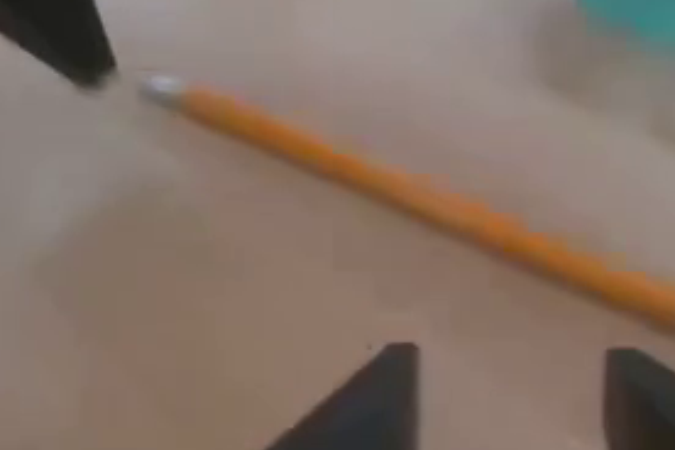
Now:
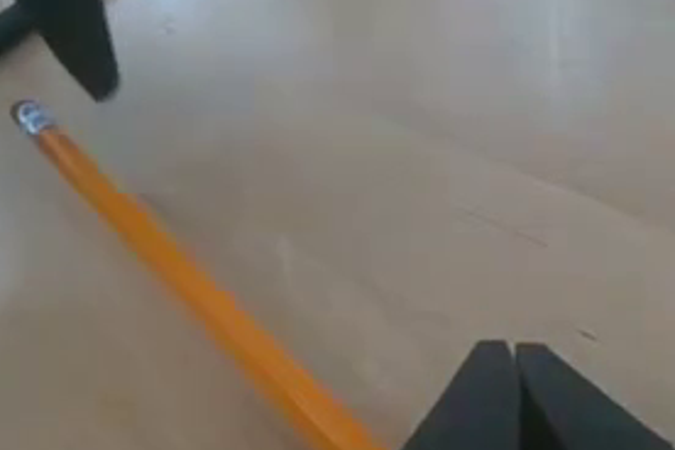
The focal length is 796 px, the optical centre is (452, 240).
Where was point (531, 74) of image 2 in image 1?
hidden
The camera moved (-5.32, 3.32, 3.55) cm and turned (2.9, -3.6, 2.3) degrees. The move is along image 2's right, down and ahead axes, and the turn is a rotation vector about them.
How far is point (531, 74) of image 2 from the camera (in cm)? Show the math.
In image 1: hidden, so can't triangulate
Estimated depth ≈ 23.6 cm
